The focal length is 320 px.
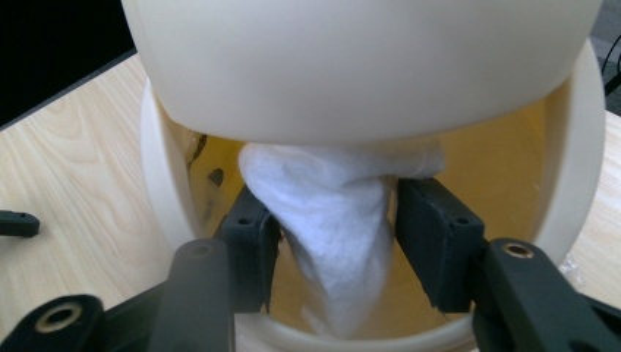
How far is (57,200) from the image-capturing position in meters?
0.28

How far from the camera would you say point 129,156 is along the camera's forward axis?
0.29 meters

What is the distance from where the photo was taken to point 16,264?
0.817 ft

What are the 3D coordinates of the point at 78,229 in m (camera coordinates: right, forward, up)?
(-0.190, 0.259, -0.043)

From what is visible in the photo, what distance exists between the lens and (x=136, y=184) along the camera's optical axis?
27.6cm

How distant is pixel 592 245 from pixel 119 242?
34.4 centimetres

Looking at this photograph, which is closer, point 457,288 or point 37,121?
point 457,288

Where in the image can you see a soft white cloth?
(337, 220)

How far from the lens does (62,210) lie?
0.27m

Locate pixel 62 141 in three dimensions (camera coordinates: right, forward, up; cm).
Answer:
(-24.3, 31.0, 3.5)

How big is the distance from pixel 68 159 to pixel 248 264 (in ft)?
1.02

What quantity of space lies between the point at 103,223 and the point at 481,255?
28.1 centimetres

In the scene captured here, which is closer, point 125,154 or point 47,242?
point 47,242

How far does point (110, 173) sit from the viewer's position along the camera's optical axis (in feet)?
0.93

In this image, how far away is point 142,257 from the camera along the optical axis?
9.51 inches

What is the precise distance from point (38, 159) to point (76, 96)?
3.21 inches

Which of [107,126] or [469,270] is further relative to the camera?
[107,126]

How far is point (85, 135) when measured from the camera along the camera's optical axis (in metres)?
0.31

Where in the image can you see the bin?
[585, 147]
